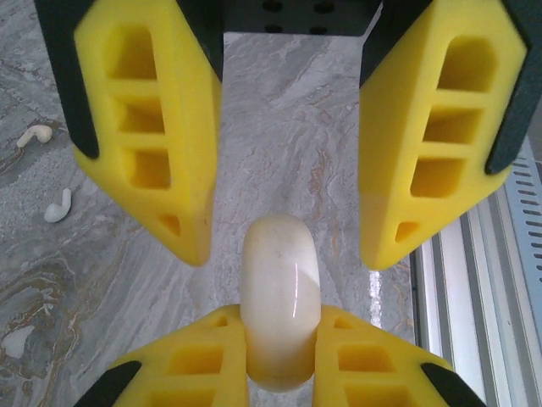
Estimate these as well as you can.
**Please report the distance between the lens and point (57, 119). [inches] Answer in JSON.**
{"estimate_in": 12.7}

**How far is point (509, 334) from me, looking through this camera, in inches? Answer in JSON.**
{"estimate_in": 10.1}

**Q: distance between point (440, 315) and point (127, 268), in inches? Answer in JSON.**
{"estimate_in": 9.8}

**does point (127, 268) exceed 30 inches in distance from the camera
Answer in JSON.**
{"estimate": false}

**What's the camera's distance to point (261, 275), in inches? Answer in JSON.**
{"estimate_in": 3.0}

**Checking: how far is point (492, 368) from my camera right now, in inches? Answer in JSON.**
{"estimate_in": 9.6}

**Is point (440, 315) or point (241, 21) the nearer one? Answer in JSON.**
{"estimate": "point (241, 21)"}

